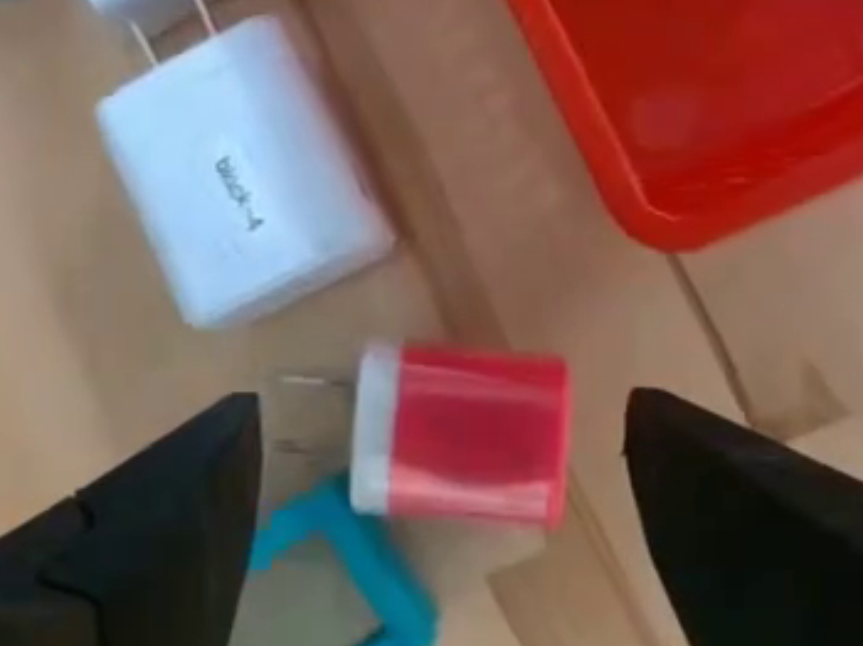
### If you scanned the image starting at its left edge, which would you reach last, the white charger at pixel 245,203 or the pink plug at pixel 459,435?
The pink plug

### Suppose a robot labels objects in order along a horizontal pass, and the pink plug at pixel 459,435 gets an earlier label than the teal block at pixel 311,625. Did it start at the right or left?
Right

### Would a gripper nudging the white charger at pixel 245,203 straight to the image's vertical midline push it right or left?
Right

